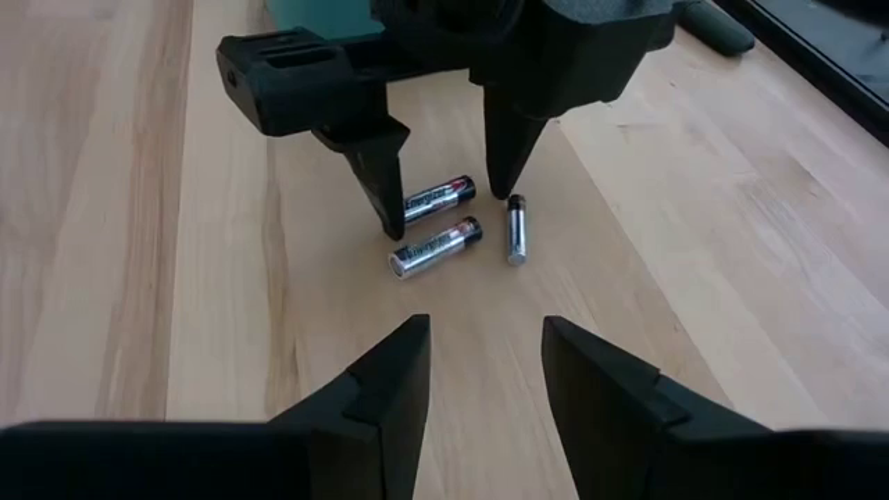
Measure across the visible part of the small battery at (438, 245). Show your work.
Actual size ≈ 5.3 cm
Endpoints: (391, 269), (480, 225)
Size in the image = √((480 - 391)² + (269 - 225)²) = 99 px
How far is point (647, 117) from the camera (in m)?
0.34
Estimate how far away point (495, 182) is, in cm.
25.3
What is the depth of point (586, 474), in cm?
8.1
